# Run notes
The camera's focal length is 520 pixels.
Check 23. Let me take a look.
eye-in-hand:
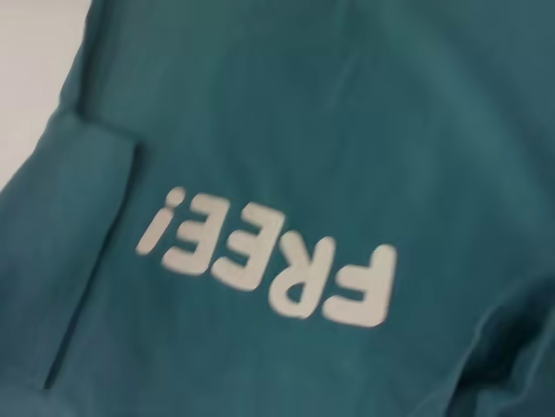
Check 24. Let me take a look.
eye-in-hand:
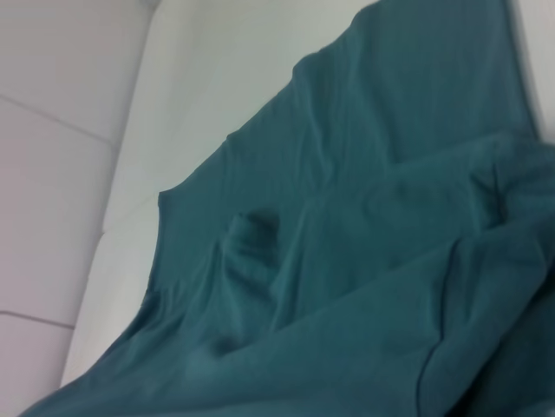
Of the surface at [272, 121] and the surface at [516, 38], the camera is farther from the surface at [272, 121].
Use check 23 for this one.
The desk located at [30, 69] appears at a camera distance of 19.2 inches.
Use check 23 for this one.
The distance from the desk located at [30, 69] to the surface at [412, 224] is 15.1 inches.
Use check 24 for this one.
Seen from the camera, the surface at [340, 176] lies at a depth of 16.2 inches.
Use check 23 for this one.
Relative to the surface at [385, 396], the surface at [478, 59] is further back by 2.1 inches.
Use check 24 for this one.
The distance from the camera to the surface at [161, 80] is 39.5 inches.
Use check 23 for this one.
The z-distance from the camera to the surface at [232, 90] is 15.2 inches.
